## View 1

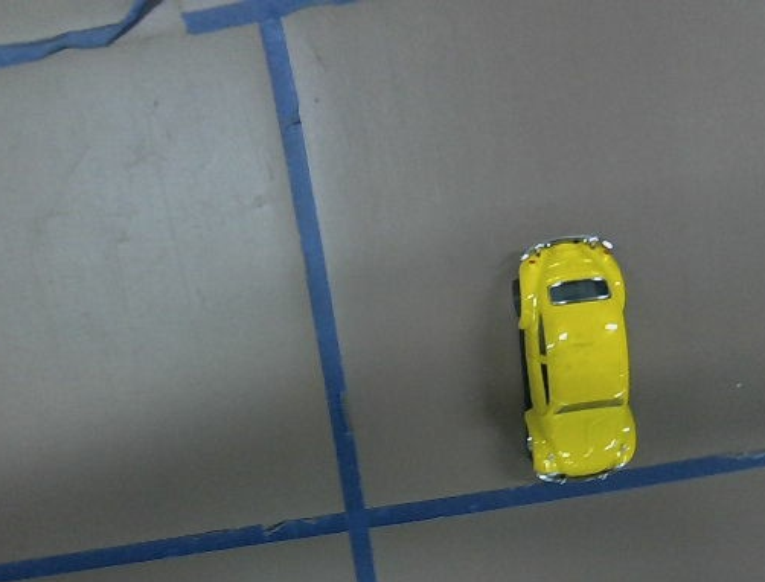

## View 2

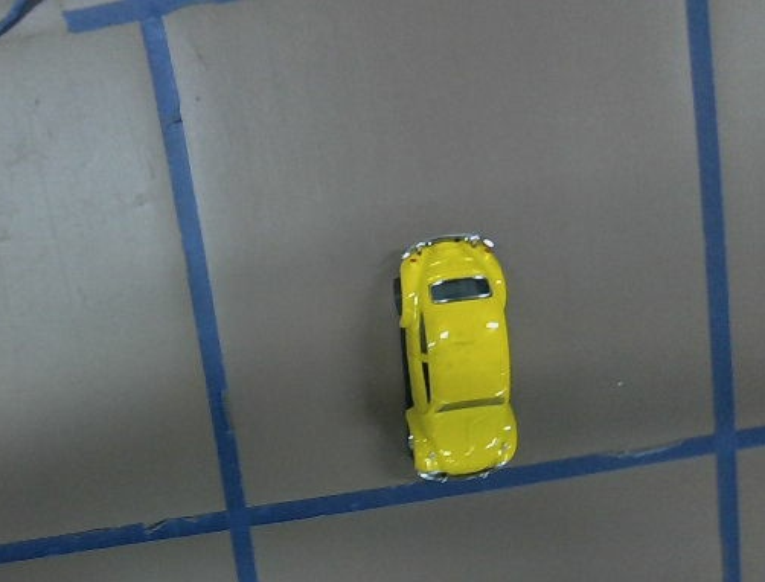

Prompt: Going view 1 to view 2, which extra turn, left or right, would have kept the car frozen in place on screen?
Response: left

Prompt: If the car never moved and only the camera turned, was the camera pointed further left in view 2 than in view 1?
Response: no

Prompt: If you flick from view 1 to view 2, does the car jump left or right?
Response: left

